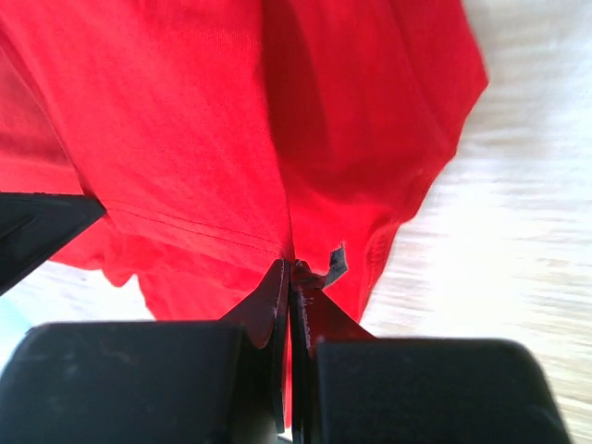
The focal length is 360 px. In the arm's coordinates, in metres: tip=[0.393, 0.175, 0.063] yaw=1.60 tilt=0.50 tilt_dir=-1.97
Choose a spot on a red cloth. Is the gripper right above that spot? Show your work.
Red cloth: pixel (243, 133)
Going straight down, the gripper lands at: (327, 215)
Gap right in the picture ≈ -0.040 m
Gap up in the picture ≈ 0.036 m
Picture right, in the arm's axes = (cos(yaw), sin(yaw)) = (cos(1.60), sin(1.60)) = (-0.029, 1.000)
Picture up, in the arm's axes = (-sin(yaw), cos(yaw)) = (-1.000, -0.029)
Move = gap right · picture right + gap up · picture up = -0.040 · (-0.029, 1.000) + 0.036 · (-1.000, -0.029) = (-0.035, -0.041) m
Goal = tip + move = (0.393, 0.175) + (-0.035, -0.041) = (0.358, 0.134) m
Length of the move = √((-0.035)² + (-0.041)²) = 0.054 m
Lined up (within 0.02 m)? 0.054 ≥ 0.02, so no
